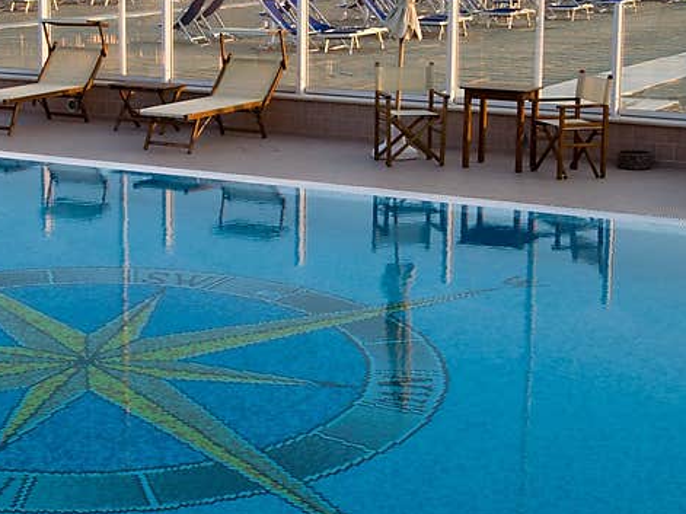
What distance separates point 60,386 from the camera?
5.60m

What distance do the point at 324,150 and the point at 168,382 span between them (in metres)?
5.34

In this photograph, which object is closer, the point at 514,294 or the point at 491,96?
the point at 514,294

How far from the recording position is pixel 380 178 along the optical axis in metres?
9.82

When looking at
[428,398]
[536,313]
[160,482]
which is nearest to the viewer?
[160,482]

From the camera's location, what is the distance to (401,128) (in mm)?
10174

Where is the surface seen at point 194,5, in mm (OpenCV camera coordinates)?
(-1237, -2102, 11969)

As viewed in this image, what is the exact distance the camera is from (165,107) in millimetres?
10803

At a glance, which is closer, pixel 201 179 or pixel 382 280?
pixel 382 280

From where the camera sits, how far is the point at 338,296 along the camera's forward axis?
7114 mm

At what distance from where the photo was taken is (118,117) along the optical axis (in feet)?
39.2

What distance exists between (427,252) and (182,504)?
376cm

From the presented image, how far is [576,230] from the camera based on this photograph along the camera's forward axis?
8458mm

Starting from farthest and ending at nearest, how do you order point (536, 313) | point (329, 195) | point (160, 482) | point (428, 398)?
point (329, 195)
point (536, 313)
point (428, 398)
point (160, 482)

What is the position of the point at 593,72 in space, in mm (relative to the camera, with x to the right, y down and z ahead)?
(1801, -1334, 10534)

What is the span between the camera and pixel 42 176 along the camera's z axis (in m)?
9.97

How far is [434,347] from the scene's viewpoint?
6.33 metres

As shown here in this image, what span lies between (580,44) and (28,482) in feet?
23.8

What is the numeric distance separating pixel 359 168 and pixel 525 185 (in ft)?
4.04

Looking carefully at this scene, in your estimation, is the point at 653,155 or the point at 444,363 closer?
the point at 444,363

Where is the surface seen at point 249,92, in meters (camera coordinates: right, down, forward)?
(-0.73, -1.29, 11.32)

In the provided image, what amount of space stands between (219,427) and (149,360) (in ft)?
2.81

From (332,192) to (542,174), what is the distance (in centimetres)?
156
